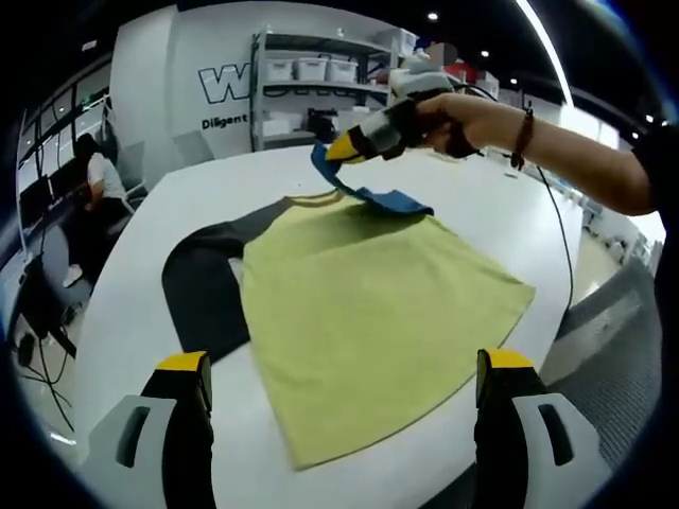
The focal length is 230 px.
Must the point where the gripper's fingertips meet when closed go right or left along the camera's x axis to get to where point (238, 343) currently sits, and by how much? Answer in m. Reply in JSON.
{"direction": "left", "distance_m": 0.101}

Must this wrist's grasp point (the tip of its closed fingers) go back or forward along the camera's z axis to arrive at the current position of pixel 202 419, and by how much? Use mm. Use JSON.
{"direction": "back", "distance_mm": 68}

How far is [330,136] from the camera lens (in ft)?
6.581

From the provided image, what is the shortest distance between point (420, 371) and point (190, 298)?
10.46 inches

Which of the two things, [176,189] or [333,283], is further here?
[176,189]

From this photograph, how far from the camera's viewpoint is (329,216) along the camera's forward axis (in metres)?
0.398

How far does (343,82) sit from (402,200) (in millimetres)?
2076

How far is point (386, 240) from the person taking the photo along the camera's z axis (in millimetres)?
346

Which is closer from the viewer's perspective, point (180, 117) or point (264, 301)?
point (264, 301)

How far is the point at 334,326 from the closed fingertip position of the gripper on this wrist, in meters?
0.094

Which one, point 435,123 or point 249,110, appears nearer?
point 435,123

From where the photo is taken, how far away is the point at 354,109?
2.110 metres

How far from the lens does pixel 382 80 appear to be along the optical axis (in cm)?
208.8

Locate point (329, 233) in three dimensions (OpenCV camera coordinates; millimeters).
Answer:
(-24, -32, 353)

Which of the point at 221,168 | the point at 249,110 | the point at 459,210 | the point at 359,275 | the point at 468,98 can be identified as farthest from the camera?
the point at 249,110

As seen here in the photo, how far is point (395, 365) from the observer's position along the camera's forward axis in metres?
0.182

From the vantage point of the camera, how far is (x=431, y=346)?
0.199 m

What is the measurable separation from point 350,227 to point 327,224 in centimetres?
4.0

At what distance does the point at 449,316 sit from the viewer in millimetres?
228

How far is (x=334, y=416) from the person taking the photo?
143 mm

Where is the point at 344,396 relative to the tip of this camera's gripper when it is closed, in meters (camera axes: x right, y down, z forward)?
(0.002, 0.065, 0.033)

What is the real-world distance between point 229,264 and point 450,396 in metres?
0.302

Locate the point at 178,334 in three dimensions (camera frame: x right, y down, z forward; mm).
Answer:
(-179, 87, 183)

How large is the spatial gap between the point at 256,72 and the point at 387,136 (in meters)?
2.523

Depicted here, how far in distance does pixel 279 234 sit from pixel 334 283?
0.443 feet

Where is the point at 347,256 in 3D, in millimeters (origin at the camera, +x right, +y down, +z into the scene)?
(4, 2, 309)

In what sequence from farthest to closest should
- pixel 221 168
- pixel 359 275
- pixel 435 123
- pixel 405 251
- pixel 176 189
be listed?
pixel 221 168 > pixel 176 189 > pixel 405 251 > pixel 359 275 > pixel 435 123
